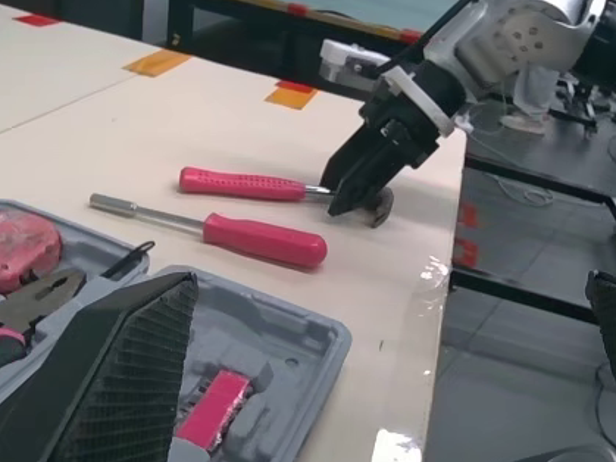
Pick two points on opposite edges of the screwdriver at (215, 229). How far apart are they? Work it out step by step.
True size: about 17.3 cm
Opposite edges: (90, 202), (326, 254)
Size in pixels = sqrt((326 - 90)^2 + (254 - 202)^2) = 242 px
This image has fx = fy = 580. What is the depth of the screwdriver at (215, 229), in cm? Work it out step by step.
Depth = focal length * true size / size in pixels = 580 * 17.3 / 242 = 41.5 cm
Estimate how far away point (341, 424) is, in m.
0.289
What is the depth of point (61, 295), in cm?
29.9
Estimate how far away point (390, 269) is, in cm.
42.0
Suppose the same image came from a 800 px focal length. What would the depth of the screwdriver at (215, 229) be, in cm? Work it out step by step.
Depth = focal length * true size / size in pixels = 800 * 17.3 / 242 = 57.2 cm
